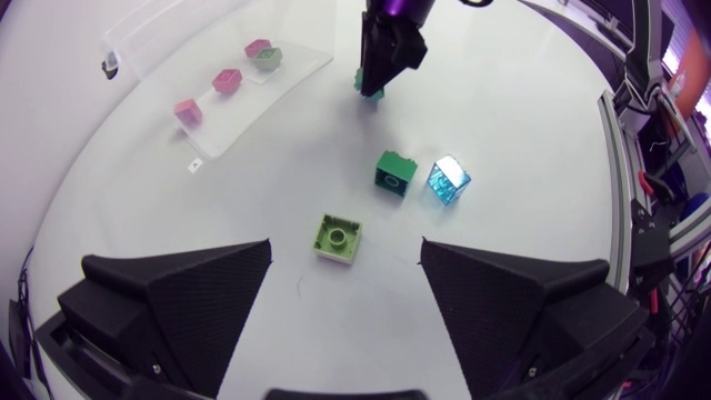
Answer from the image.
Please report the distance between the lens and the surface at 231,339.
Around 6.7 cm.

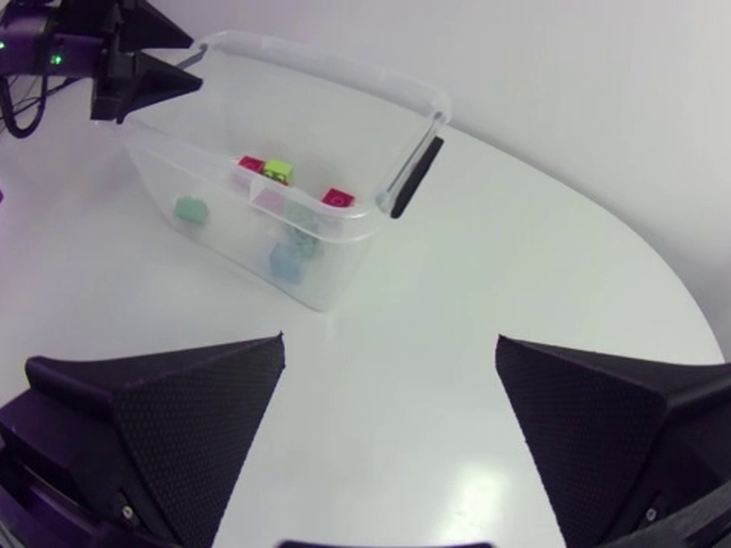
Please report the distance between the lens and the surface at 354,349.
Around 32.6 cm.

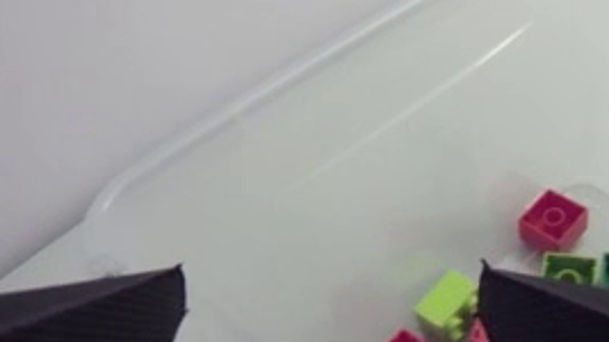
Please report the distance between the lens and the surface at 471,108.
Around 23.6 cm.

